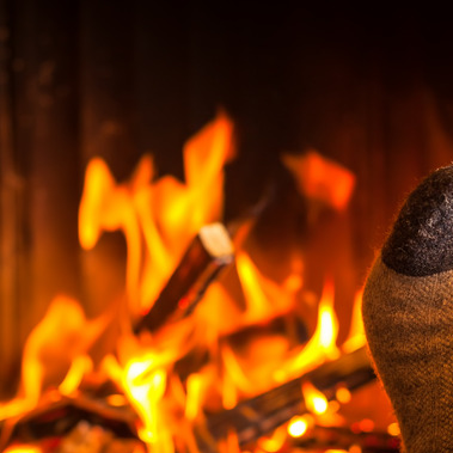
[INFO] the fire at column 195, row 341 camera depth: 115.2 cm
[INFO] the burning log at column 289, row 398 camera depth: 103.1 cm
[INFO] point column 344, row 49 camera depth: 114.2 cm
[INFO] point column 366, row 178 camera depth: 115.7 cm
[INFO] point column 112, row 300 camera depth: 118.1 cm
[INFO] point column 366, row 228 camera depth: 115.8 cm
